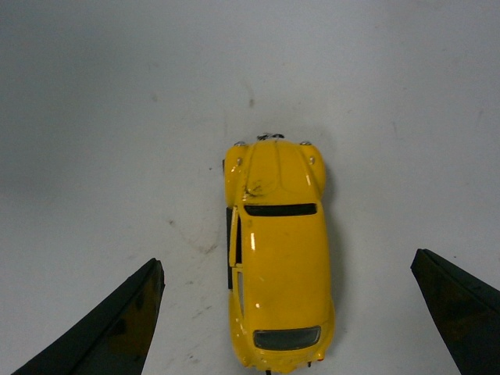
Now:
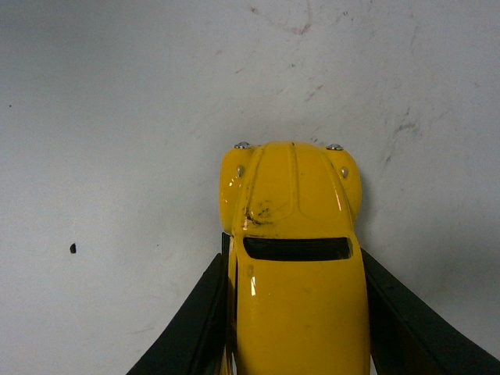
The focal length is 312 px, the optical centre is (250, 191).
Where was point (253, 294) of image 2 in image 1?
moved
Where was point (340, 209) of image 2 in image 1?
moved
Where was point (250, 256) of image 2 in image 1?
moved
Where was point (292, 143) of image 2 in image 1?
moved
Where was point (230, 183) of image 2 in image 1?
moved
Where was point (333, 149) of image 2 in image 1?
moved
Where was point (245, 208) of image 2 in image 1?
moved
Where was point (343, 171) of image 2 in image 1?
moved
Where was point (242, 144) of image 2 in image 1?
moved
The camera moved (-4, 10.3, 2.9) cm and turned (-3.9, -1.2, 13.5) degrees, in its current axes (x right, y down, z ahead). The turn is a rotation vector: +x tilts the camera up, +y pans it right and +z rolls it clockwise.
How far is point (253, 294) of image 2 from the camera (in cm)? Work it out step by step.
Same point in image 1: it moved, so can't triangulate
Depth ≈ 8.0 cm
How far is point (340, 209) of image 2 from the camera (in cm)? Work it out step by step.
Same point in image 1: it moved, so can't triangulate
Depth ≈ 9.3 cm
